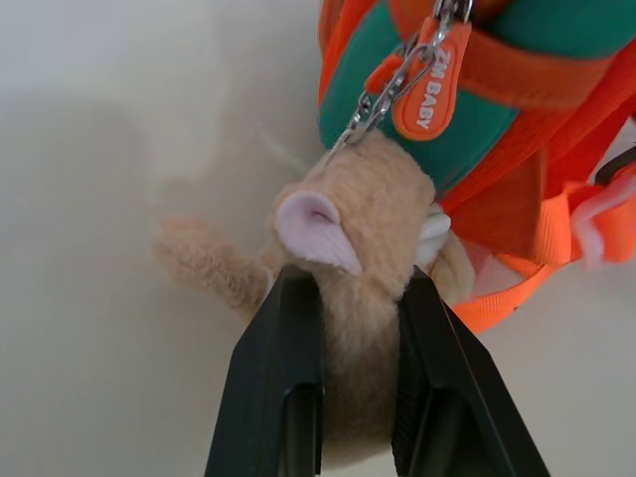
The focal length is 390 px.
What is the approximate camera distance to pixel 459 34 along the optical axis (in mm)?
74

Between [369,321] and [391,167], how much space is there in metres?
0.033

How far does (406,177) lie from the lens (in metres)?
0.082

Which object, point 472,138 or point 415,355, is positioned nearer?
point 415,355

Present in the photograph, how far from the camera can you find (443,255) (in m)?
0.103

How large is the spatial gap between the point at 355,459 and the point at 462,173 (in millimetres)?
68

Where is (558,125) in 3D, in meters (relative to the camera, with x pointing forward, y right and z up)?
(0.091, 0.056, 0.027)

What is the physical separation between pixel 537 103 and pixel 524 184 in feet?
0.094

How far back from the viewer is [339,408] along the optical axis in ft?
0.223

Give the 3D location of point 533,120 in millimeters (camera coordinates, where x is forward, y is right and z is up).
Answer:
(87, 48, 27)

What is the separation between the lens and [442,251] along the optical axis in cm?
10.2

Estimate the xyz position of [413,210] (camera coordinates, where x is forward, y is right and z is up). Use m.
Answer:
(0.079, 0.019, 0.006)

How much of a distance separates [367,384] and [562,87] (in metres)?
0.074

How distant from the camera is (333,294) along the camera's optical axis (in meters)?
0.068

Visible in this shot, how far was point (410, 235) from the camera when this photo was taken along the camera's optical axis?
0.076m

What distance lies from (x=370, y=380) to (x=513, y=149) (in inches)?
2.51

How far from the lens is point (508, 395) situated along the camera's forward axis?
0.198 feet

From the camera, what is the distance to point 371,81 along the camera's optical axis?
83 millimetres
